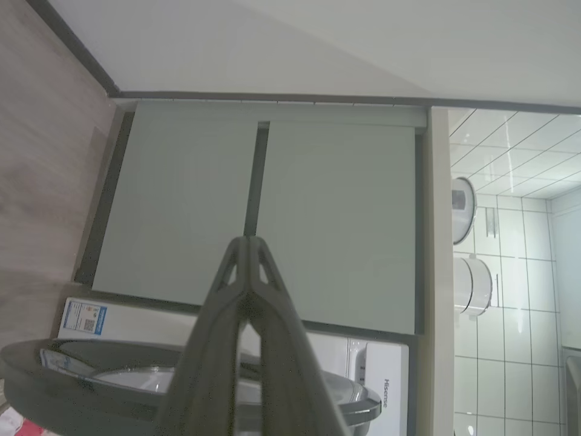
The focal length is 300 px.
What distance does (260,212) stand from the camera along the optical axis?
714 mm

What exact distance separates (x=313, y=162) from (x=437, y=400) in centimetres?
57.4

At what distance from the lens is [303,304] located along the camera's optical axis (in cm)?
66.0

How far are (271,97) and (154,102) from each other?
326 mm

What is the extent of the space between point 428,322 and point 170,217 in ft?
2.064

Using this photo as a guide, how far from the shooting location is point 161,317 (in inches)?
25.10

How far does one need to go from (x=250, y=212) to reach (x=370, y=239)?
0.934 ft

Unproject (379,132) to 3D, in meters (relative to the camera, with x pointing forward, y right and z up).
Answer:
(0.762, 0.215, 0.210)

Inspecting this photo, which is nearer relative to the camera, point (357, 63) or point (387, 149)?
point (357, 63)

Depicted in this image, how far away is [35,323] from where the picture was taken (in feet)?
2.057

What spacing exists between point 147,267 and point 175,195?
0.620 ft

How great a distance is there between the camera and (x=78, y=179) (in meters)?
0.758

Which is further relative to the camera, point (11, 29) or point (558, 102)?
point (558, 102)

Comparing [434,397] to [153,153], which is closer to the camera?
[434,397]

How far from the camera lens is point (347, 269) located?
2.234 feet

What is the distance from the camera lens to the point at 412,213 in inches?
28.04

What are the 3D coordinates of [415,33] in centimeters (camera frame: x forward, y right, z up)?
(57.8, 23.0, 34.1)

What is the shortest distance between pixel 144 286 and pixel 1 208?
0.335 meters

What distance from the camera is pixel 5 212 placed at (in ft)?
1.774

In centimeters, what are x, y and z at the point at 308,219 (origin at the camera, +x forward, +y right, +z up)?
(71.1, 4.1, -0.3)

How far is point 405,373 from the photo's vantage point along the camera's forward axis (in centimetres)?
63.9
